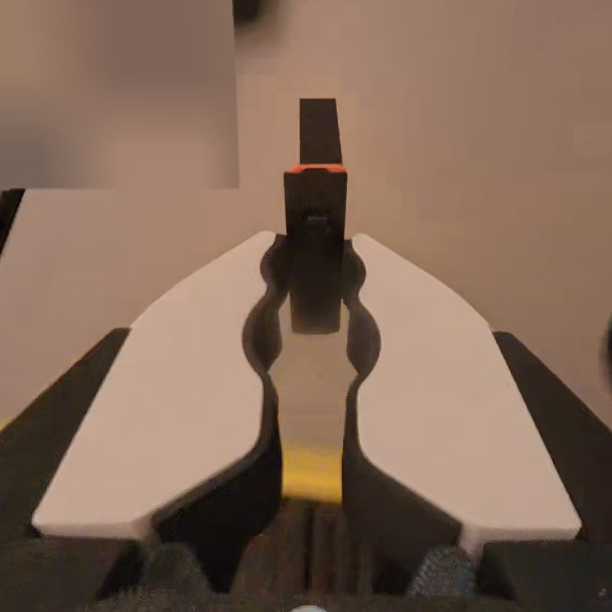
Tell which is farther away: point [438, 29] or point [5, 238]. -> Point [5, 238] is the more distant one.
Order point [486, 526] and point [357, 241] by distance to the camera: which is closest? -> Point [486, 526] is in front.
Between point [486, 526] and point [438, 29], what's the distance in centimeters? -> Straight line: 32.6cm.
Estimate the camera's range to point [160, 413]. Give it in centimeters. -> Approximately 7.8cm.
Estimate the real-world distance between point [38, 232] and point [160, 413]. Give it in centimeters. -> The distance is about 36.7cm.
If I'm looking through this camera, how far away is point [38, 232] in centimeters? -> 39.2cm.
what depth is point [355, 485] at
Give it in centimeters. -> 7.6cm or so.
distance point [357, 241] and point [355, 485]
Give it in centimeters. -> Approximately 6.1cm.
